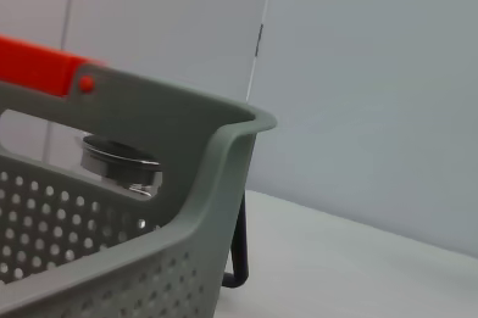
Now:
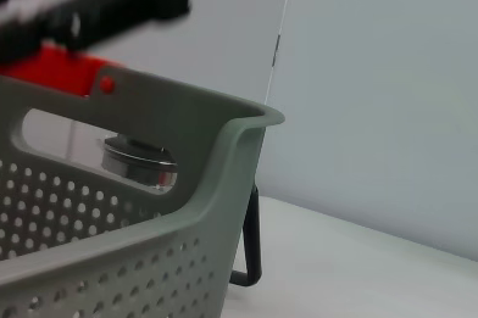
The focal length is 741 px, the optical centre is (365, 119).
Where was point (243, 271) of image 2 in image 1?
[230, 271]
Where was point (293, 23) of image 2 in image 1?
[276, 13]
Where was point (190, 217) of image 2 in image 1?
[180, 232]
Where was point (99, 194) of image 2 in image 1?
[79, 199]
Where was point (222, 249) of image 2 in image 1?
[212, 262]
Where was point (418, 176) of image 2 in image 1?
[405, 168]
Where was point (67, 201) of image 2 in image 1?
[46, 207]
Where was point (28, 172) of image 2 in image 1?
[4, 176]
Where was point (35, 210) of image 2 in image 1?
[13, 216]
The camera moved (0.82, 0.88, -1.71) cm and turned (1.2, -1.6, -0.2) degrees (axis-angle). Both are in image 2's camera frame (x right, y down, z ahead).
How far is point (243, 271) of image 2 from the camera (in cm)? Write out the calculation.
In image 1: (230, 271)
Lens distortion: small
With the camera's turn undone = (230, 271) rotated by (-1.2, 1.6, 0.2) degrees = (250, 286)
Disparity in y = 286 - 271 = 15 px
Pixels from centre = 286 - 119 = 167 px
Depth = (focal length · move down - pixels from centre · move ahead) / disparity = (741 · 0.88 - 167 · (-1.71)) / 15 = (652.08 - (-285.57)) / 15 = 937.65 / 15 = 62.5 cm
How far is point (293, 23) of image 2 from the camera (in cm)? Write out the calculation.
In image 1: (276, 13)
Lens distortion: small
With the camera's turn undone = (276, 13) rotated by (-1.2, 1.6, 0.2) degrees = (297, 29)
Disparity in y = 29 - 23 = 6 px, too small to triangulate
Depth by eye ≈ 91.1 cm
